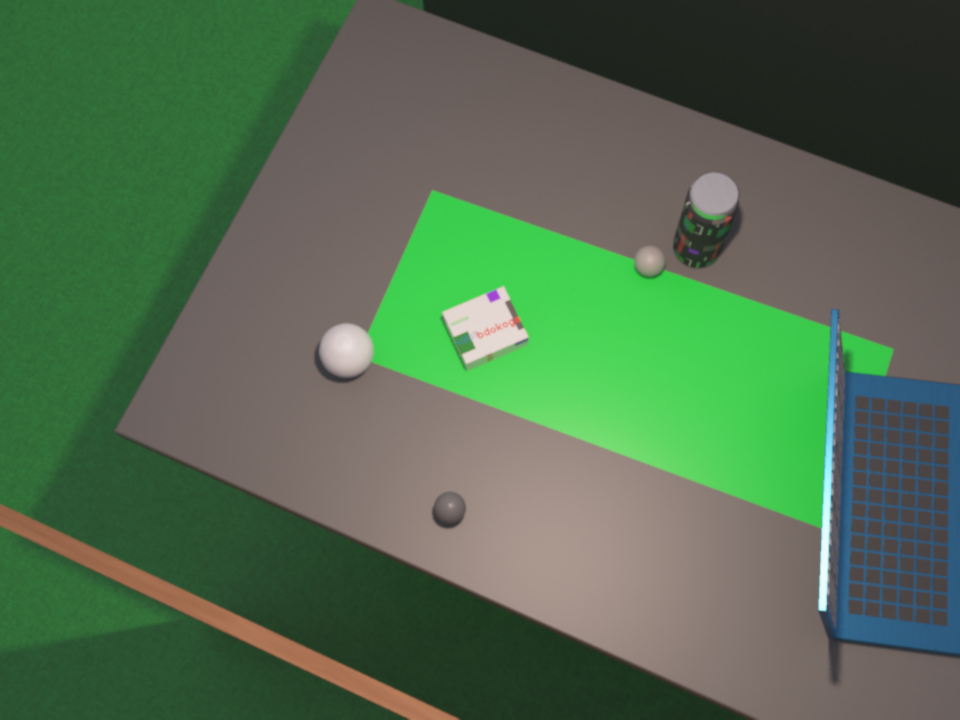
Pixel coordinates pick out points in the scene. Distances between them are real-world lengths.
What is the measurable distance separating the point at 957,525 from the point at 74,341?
5.620 ft

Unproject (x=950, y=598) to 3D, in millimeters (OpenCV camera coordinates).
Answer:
(540, 274, 1373)

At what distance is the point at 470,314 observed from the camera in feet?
4.87

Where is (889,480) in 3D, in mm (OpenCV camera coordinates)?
(486, 143, 1419)

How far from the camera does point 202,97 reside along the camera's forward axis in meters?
2.57

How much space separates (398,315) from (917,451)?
0.65 m

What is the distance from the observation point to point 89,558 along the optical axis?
125.4 centimetres

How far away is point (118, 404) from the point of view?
92.65 inches

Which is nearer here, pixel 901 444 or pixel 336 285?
pixel 901 444

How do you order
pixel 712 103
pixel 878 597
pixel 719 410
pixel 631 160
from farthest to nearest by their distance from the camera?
pixel 712 103
pixel 631 160
pixel 719 410
pixel 878 597

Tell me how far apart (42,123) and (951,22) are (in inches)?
73.37

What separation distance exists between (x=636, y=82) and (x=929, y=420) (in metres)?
0.77

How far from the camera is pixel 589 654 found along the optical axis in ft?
7.13

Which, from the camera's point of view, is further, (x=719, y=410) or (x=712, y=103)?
(x=712, y=103)

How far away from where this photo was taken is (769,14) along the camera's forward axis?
1641mm

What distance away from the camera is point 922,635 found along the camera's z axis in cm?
136.1

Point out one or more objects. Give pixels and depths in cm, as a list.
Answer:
- laptop (890,510): 140.7 cm

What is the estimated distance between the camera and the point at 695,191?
139.4 cm
